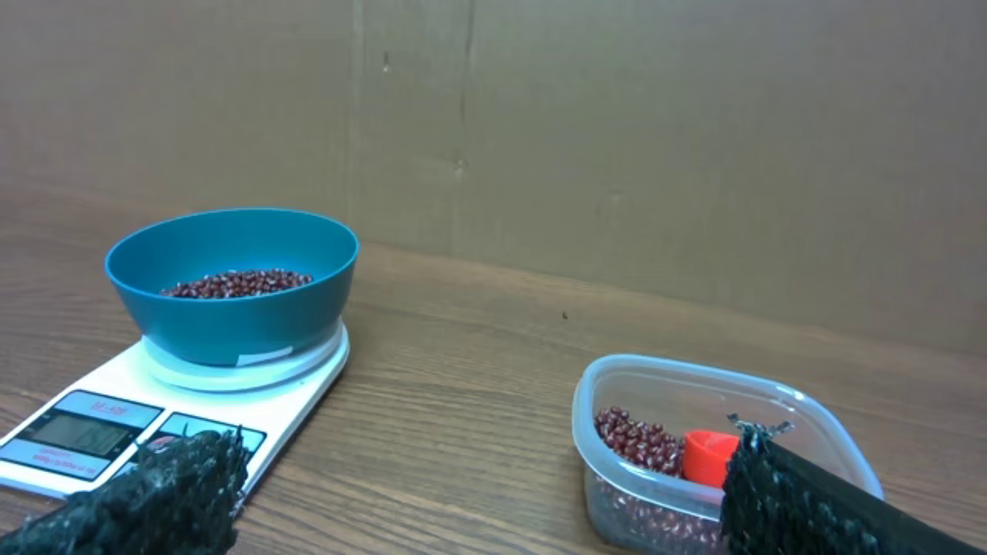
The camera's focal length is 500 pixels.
Query: What distance along the pointing axis separates the jaws from the display @ (90,437)?
Result: 158 millimeters
Query: Gripper needs to go left or right to reach the blue bowl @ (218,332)?
Result: left
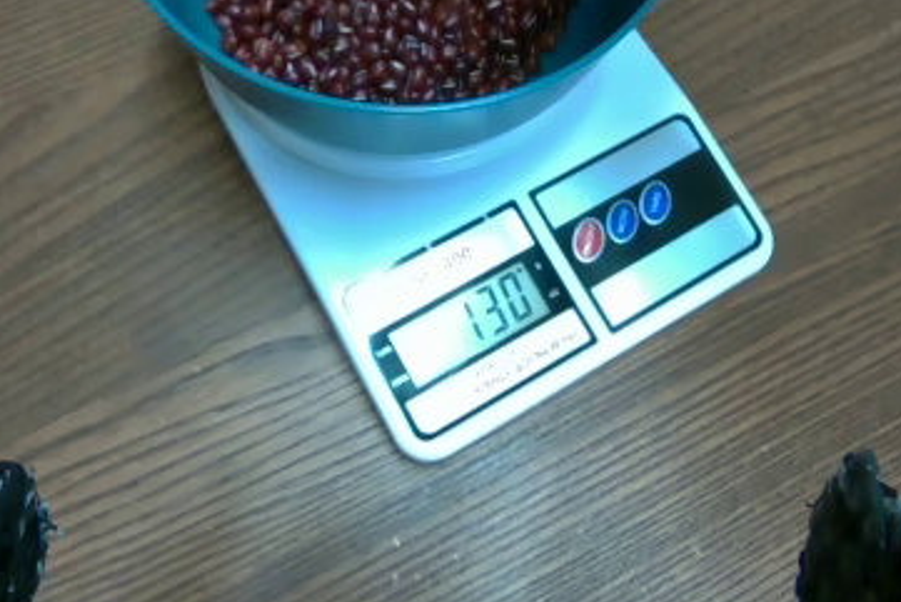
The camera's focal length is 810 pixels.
Query: What distance along the pointing axis separates the jaws from the display @ (500,305)?
Result: 159 millimeters
Query: Gripper needs to go left or right to reach the display @ (500,305)?
Result: right
